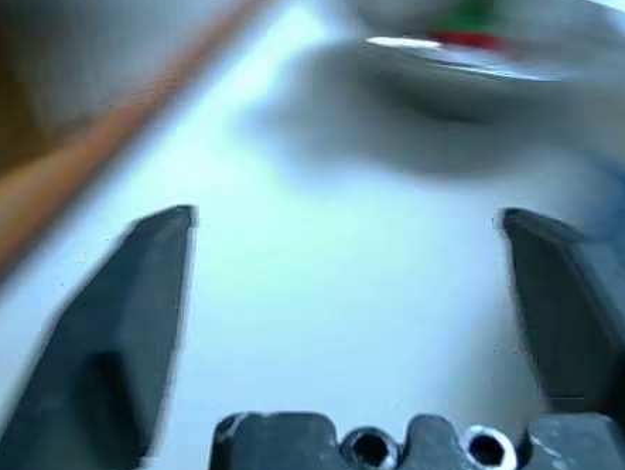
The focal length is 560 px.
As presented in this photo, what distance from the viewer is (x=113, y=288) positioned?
8.0cm

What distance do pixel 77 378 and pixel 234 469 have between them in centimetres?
2.4

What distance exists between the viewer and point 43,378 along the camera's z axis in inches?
2.70

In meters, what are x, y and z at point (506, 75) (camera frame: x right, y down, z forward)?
(0.085, -0.070, 0.237)

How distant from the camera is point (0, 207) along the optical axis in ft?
0.625

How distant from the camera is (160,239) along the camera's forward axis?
0.093 m

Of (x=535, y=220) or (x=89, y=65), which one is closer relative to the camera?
(x=535, y=220)

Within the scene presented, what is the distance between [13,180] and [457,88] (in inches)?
7.39

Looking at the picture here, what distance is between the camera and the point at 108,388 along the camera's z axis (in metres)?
0.075

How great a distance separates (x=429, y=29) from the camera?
10.29 inches

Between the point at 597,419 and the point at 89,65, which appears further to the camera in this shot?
the point at 89,65

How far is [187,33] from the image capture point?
276mm

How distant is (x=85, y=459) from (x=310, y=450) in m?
0.030

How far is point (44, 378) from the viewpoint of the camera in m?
0.069

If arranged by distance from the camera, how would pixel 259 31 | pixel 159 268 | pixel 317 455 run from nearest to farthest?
pixel 317 455, pixel 159 268, pixel 259 31

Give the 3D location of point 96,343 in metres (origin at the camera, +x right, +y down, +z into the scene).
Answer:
(-0.028, 0.014, 0.072)

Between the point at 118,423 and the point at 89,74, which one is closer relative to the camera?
the point at 118,423

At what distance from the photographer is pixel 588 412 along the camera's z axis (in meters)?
0.080

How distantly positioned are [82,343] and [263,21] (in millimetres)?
288

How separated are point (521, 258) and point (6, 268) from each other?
0.512 feet

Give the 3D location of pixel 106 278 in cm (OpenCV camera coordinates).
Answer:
(-3.0, 0.6, 8.2)

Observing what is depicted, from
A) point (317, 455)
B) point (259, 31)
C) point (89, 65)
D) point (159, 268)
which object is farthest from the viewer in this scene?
point (259, 31)
